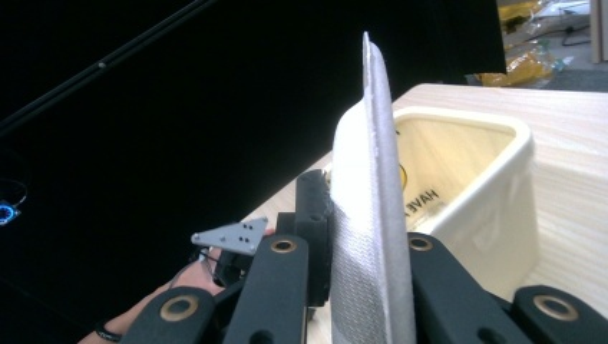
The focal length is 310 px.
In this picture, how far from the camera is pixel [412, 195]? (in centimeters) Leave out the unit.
41.8

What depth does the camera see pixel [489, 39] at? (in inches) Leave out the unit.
62.0

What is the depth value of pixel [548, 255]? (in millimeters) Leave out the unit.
299

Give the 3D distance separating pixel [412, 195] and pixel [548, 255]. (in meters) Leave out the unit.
0.158

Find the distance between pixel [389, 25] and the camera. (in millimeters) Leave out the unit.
1466

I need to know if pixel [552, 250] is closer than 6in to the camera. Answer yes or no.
No.

